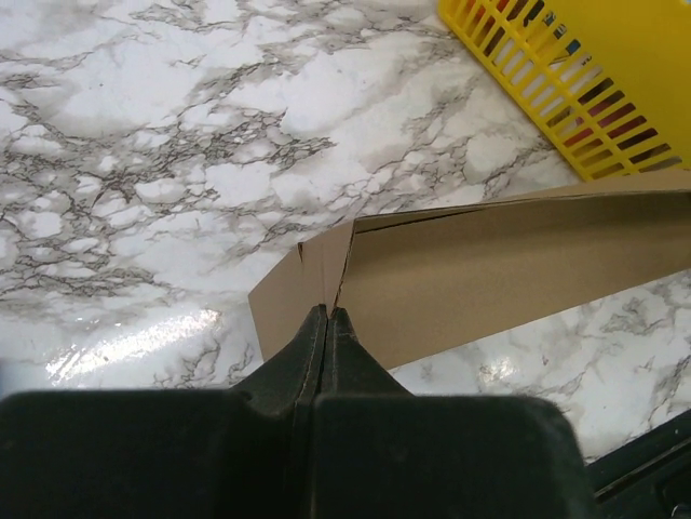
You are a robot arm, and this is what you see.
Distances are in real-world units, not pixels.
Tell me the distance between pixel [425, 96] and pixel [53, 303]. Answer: 39.6 centimeters
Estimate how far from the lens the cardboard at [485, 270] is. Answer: 22.9 centimeters
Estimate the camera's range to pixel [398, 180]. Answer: 42.3 centimeters
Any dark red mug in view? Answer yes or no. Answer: no
